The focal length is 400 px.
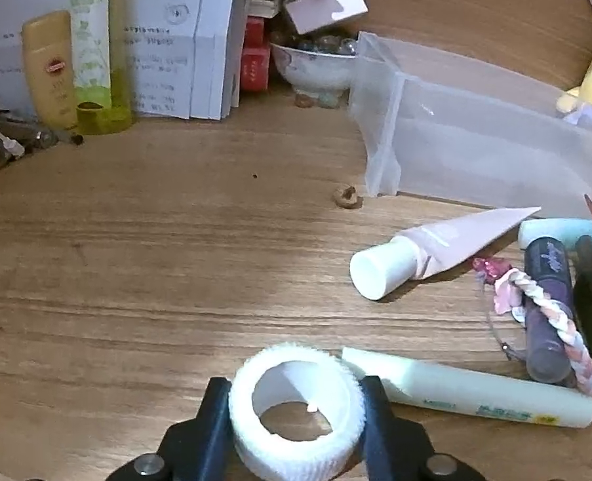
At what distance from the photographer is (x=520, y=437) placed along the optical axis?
4.68 inches

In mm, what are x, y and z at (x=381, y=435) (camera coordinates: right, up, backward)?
(20, -44, -83)

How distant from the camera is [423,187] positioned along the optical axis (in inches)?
9.54

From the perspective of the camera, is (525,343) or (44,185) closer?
(525,343)

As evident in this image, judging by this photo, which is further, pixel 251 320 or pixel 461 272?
pixel 461 272

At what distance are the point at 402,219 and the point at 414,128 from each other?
0.05 meters

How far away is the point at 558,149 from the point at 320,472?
236 mm

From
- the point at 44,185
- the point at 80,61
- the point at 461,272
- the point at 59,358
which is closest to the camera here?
the point at 59,358

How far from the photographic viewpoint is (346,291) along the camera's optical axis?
17.3cm

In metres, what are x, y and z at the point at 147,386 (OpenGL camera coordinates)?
(-0.052, -0.049, -0.126)

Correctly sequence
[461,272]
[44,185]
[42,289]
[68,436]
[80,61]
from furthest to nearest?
[80,61] → [44,185] → [461,272] → [42,289] → [68,436]

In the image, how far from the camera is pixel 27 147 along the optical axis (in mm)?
258

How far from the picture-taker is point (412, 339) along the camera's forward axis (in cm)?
15.5

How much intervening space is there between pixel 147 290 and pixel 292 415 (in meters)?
0.08

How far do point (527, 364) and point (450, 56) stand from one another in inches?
11.53

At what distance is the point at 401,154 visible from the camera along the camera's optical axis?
8.90 inches

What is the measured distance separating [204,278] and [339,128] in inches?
8.08

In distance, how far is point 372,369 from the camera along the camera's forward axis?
12.5cm

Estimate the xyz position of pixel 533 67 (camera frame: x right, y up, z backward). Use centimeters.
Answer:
(30.9, 23.8, -43.1)

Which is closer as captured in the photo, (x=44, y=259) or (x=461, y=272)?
(x=44, y=259)

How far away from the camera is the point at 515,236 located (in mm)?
227

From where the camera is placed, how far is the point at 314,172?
0.849 feet

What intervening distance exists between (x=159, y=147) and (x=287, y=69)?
0.16m
